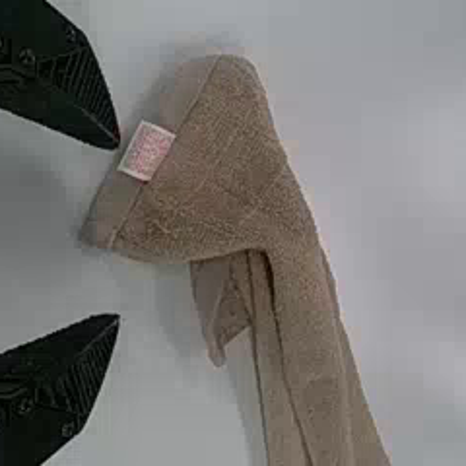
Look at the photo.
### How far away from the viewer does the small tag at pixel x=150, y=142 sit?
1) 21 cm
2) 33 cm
1

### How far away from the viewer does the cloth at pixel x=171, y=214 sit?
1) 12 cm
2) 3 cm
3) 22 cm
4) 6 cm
3

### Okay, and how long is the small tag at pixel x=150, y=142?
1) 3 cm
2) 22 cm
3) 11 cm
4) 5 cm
1

